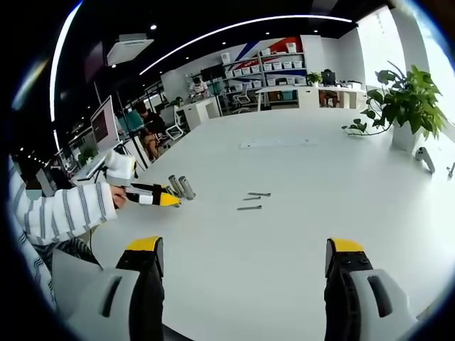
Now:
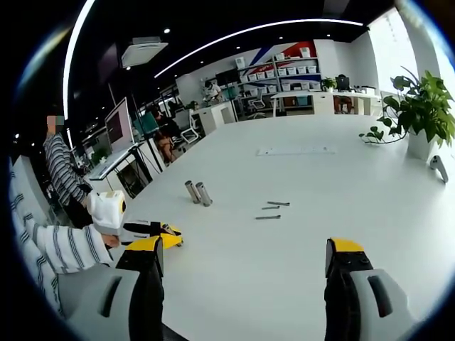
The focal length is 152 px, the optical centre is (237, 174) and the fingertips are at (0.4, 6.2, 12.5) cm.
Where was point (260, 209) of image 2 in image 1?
[241, 200]
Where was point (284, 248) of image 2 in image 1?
[266, 238]
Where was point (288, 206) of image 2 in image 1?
[269, 196]
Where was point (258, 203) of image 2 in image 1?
[240, 194]
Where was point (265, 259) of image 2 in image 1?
[247, 249]
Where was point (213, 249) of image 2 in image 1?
[197, 241]
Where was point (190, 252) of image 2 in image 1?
[176, 247]
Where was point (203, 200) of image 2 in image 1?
[187, 194]
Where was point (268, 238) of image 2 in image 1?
[249, 228]
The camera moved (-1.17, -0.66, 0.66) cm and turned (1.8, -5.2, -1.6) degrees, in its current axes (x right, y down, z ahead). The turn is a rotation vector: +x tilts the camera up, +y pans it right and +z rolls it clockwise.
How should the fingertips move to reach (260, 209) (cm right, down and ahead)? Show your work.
Match in image 1: (241, 200)
Lens distortion: small
With the camera's turn undone = (241, 200) rotated by (-1.8, 5.2, 1.6) degrees = (254, 205)
Disparity in x = 254 - 260 = -6 px, too small to triangulate
Estimated depth ≈ 33.0 cm
Right of the camera = (x - centre x) * depth / focal length = (260 - 237) * 33.0 / 152 = 5.0 cm
Down from the camera = (y - centre y) * depth / focal length = (209 - 174) * 33.0 / 152 = 7.6 cm
From the fingertips = (right, down, depth) - fingertips = (5.0, 7.6, 33.0) - (0.4, 6.2, 12.5) = (4.6, 1.4, 20.5) cm
Between the fingers? no
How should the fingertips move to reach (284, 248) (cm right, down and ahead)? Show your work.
Match in image 1: (266, 238)
Lens distortion: too large to triangulate
Estimated depth ≈ 23.1 cm
Right of the camera ≈ 8.2 cm
Down from the camera ≈ 12.8 cm
From the fingertips = (right, down, depth) - fingertips = (8.2, 12.8, 23.1) - (0.4, 6.2, 12.5) = (7.8, 6.6, 10.6) cm
Between the fingers? no
